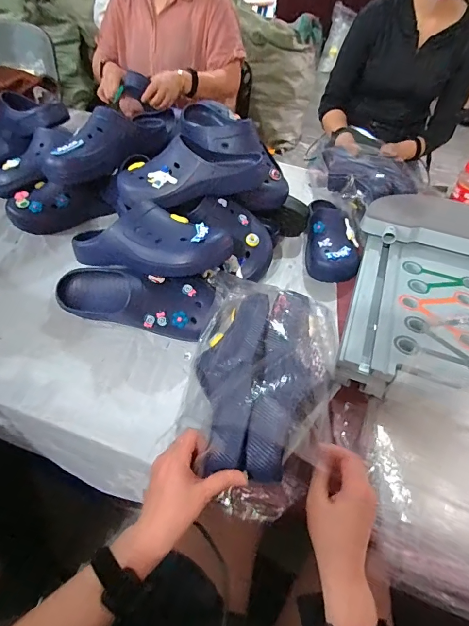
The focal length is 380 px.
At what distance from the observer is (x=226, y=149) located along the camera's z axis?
782 mm

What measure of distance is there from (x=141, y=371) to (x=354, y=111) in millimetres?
1163

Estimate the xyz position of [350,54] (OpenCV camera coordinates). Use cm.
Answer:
(37.0, -82.2, 120.2)

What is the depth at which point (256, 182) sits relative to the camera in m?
0.721

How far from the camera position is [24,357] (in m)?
0.601

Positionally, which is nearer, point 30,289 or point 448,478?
point 448,478

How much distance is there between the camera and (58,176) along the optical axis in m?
0.731

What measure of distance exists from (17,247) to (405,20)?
4.070 feet

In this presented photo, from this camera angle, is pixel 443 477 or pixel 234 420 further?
pixel 443 477

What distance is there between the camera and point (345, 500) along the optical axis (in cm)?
40.2

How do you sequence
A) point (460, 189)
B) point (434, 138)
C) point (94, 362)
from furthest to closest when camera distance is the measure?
1. point (434, 138)
2. point (460, 189)
3. point (94, 362)

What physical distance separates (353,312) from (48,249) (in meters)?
0.620

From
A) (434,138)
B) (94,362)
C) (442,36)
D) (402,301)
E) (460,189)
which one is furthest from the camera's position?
(434,138)

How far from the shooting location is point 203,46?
1.244m

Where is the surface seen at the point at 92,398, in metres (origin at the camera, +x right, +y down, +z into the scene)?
(-0.212, 0.127, 0.563)

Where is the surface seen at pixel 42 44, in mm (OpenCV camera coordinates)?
(-815, -1140, 1611)

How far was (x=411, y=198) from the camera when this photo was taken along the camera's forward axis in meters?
0.816

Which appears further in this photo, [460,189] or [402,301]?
[460,189]

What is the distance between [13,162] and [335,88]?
40.13 inches

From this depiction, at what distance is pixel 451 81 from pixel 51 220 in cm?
126.8

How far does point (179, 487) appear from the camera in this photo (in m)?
0.424

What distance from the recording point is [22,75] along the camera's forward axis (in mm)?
1195

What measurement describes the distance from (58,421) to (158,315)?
20.7 cm
